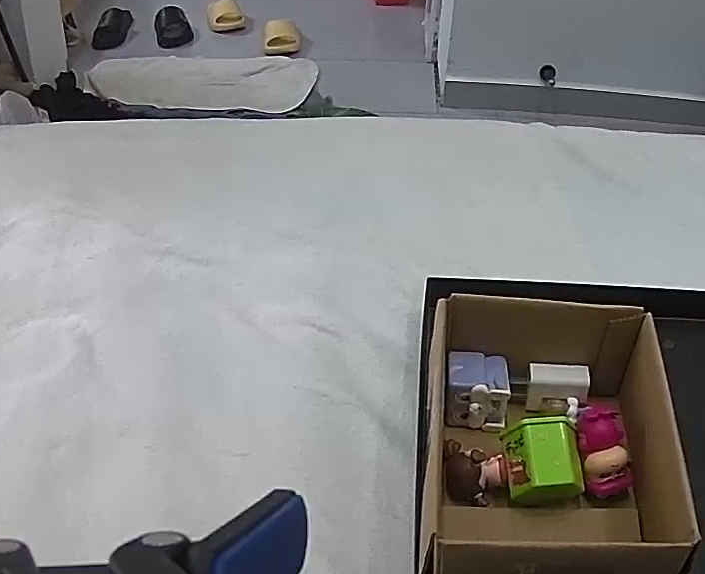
[request] Which has more distance from the camera: the surface at (x=429, y=85) or the surface at (x=380, y=310)?
[reply] The surface at (x=429, y=85)
[request] How far is the surface at (x=138, y=101) from me, looking through this camera?
[reply] 73.5 in
[request] how far is the surface at (x=453, y=550) from the surface at (x=138, y=101) in real life
[reply] 68.2 in
